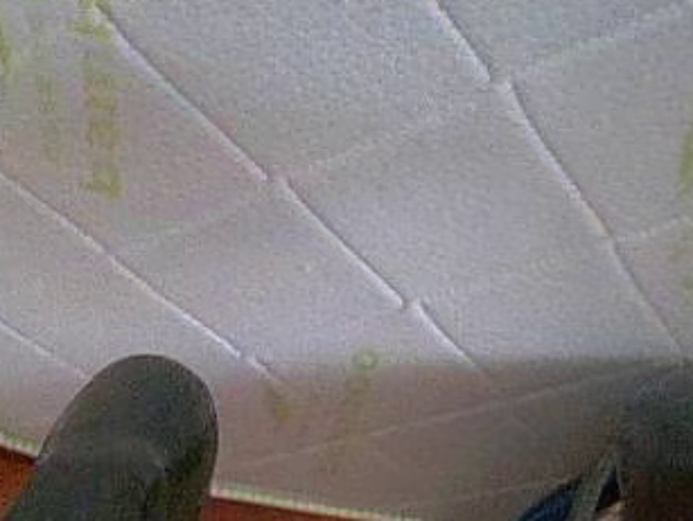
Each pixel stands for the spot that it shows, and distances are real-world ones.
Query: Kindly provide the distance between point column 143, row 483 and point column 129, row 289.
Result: about 42.3 centimeters
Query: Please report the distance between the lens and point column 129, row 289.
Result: about 48.0 centimeters
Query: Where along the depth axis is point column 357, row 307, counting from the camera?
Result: about 47.6 centimeters
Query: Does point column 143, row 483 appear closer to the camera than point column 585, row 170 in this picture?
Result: yes
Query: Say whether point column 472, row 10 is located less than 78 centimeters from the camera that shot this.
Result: yes
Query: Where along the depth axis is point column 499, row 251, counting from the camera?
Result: about 43.2 centimeters
